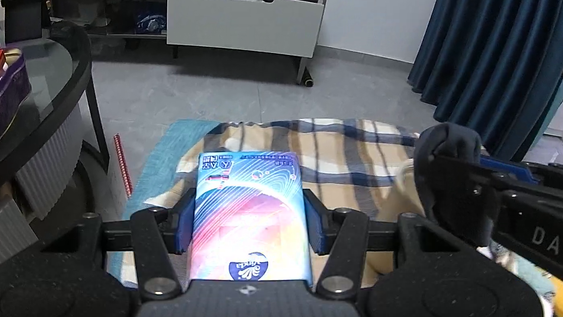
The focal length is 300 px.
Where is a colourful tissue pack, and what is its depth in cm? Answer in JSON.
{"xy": [248, 215], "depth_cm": 11.3}
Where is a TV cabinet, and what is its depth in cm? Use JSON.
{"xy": [243, 20], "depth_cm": 91.9}
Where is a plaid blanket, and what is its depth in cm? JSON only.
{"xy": [331, 154], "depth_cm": 34.9}
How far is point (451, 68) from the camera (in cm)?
105.6
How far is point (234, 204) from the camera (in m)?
0.116
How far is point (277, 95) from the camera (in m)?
1.087
